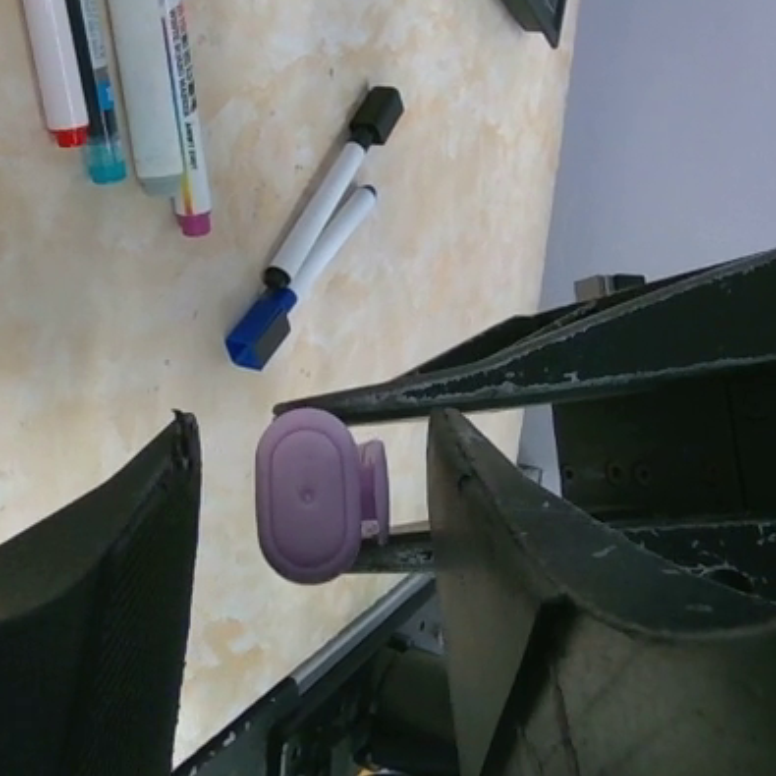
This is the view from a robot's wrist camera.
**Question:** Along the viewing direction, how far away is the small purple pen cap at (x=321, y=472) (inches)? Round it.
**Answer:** 4 inches

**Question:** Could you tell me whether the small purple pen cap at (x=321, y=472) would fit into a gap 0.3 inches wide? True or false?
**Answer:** false

